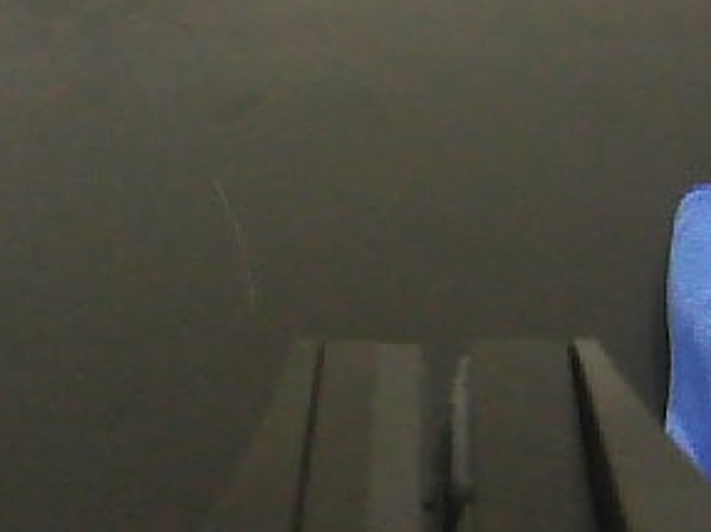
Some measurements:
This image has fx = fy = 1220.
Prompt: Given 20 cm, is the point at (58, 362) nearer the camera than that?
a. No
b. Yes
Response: a

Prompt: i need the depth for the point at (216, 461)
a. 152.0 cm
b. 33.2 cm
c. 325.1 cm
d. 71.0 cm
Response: b

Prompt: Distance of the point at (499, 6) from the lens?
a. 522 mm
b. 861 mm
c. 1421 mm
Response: a

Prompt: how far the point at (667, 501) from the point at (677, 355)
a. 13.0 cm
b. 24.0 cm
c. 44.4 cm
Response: b

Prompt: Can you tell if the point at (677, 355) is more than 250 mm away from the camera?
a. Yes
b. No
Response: a

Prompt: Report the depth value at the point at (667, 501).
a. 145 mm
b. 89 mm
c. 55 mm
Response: b

